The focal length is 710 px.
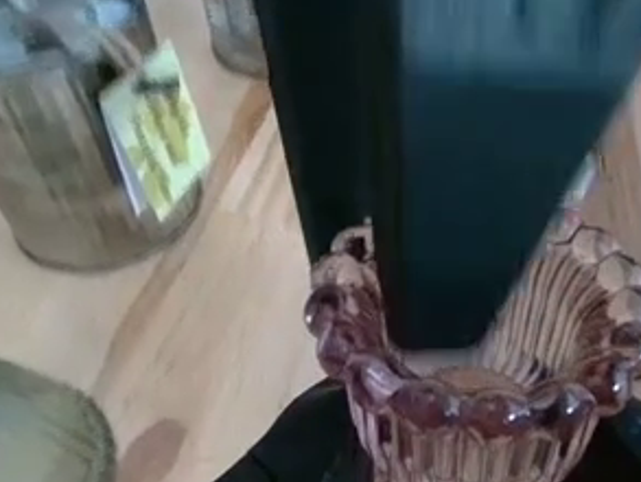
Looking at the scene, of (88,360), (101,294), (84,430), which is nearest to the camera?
(84,430)

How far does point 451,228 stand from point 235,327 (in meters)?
0.188

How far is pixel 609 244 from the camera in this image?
93 millimetres

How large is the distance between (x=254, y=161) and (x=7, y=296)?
115mm

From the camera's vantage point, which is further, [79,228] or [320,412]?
[79,228]

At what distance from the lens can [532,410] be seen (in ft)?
0.237

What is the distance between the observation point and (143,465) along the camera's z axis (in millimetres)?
230

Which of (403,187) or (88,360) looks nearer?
(403,187)

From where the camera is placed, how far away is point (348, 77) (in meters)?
0.114

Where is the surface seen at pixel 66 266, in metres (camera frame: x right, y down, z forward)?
(-0.099, 0.010, 0.290)

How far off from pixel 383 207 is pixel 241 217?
0.219 m

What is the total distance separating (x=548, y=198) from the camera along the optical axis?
8.4cm

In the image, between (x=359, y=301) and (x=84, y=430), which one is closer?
(x=359, y=301)

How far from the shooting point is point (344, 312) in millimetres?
89

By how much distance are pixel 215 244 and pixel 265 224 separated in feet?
0.072

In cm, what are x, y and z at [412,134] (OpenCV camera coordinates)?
(1.0, -1.2, 7.9)

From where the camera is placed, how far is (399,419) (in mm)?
76

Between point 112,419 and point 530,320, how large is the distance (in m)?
0.181

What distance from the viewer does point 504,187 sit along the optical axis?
0.271 ft

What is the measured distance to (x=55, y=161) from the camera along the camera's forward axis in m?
0.248

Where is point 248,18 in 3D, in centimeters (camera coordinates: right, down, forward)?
(-3.3, -10.4, 34.3)

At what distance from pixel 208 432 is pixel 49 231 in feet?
0.329

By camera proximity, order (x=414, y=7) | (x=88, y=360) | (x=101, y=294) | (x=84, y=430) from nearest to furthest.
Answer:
(x=414, y=7)
(x=84, y=430)
(x=88, y=360)
(x=101, y=294)
